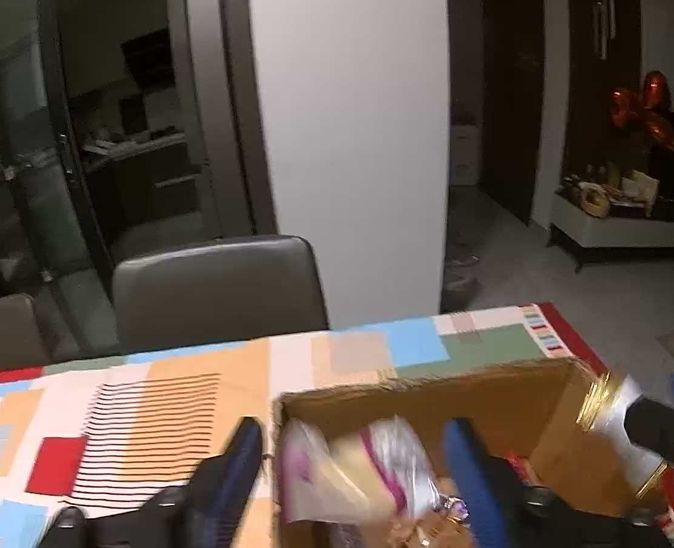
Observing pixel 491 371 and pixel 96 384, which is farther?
pixel 96 384

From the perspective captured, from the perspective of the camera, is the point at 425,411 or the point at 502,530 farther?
the point at 425,411

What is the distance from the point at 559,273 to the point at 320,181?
159.8 centimetres

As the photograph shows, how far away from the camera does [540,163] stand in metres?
2.274

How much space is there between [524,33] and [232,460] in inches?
119.39

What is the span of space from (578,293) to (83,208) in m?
2.439

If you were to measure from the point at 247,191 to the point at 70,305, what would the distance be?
41.48 inches

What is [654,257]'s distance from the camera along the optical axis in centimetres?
209.5

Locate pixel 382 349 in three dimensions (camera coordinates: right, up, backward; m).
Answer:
(0.062, -0.101, -0.492)

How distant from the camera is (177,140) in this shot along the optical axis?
283.3cm

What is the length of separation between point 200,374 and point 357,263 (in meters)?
0.967

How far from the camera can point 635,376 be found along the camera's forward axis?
1.225 m

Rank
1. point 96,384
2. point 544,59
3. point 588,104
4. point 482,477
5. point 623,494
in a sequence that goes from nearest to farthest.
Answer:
point 482,477 < point 623,494 < point 96,384 < point 588,104 < point 544,59

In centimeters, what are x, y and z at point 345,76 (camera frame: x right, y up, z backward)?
(2.0, 61.8, -104.5)

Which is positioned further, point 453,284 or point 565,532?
point 453,284

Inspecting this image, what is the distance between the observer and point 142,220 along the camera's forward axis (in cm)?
315.1

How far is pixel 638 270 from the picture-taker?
197.3cm

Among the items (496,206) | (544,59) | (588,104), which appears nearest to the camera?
(588,104)

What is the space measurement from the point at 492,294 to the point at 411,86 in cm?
119.1

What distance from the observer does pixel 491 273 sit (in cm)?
201.5

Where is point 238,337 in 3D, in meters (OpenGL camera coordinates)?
(-0.160, -0.100, -0.583)

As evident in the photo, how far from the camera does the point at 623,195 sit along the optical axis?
1826 mm

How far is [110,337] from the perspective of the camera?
5.128 ft
